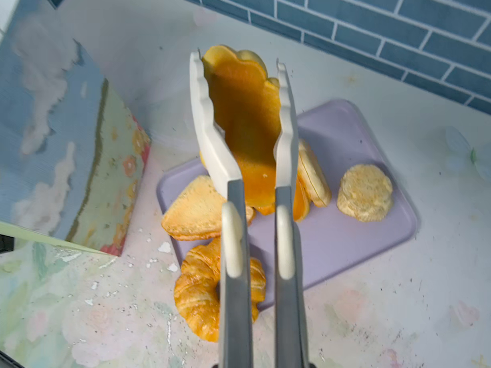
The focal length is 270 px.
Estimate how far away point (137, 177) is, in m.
0.47
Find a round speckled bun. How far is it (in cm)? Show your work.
Location: (364, 198)
Opposite edges: (365, 164), (365, 222)
Apparent size = 222 - 164 = 58 px
True size ~ 8.5 cm
Distance = focal length * true size / apparent size = 270 * 8.5 / 58 = 39.6 cm
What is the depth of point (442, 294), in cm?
42.1
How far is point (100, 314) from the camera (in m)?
0.43
